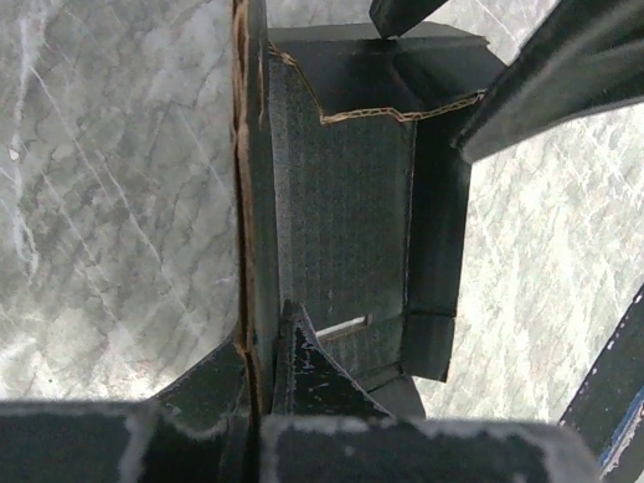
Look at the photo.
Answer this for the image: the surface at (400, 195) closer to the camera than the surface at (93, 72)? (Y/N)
N
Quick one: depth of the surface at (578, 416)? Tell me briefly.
I'd say 35.4 cm.
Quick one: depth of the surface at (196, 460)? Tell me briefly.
Its depth is about 4.3 cm.
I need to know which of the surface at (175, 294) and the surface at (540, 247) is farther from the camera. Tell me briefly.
The surface at (540, 247) lies farther out.
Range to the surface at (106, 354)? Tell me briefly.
Somewhere near 19.4 cm.
